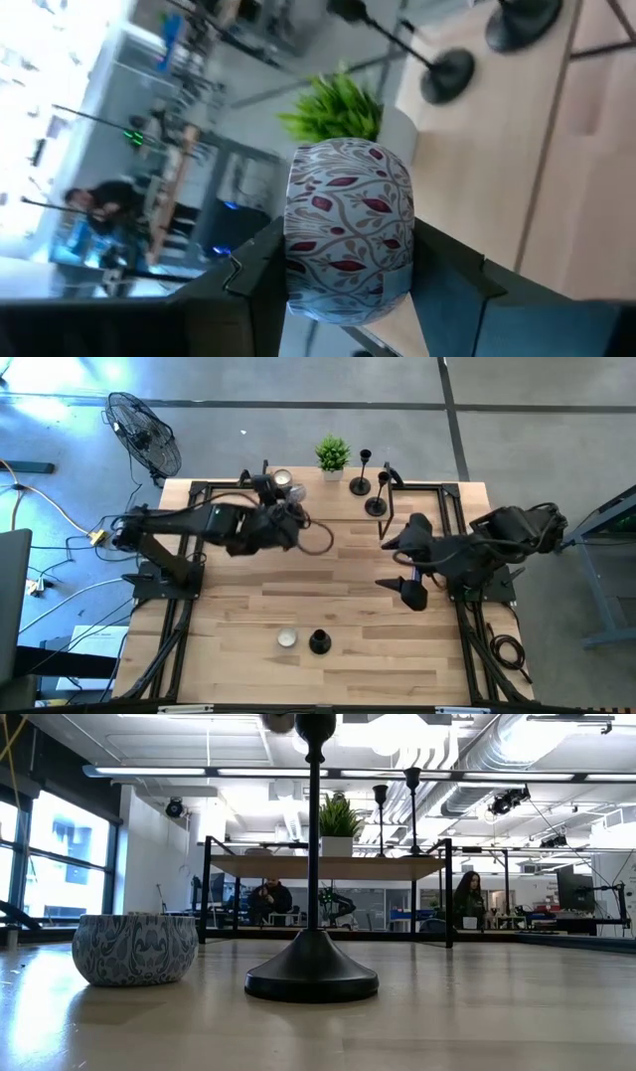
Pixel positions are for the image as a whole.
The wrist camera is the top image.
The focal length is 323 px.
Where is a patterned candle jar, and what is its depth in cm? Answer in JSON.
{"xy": [348, 230], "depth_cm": 8.6}
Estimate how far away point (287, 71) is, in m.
3.307
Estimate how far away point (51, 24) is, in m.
3.046
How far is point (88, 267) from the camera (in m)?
3.070
